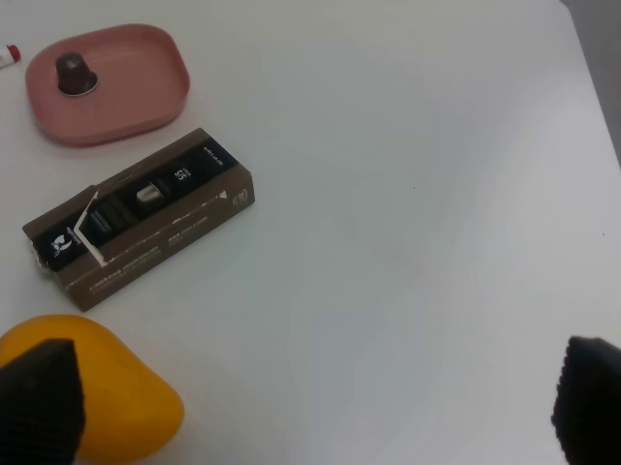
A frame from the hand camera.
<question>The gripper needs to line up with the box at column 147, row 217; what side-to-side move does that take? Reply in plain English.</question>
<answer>Compared with the fingertips, the box sits off to the side by 116 mm left.</answer>
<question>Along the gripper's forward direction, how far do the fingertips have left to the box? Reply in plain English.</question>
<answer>To be level with the box, the gripper must still advance 284 mm.</answer>
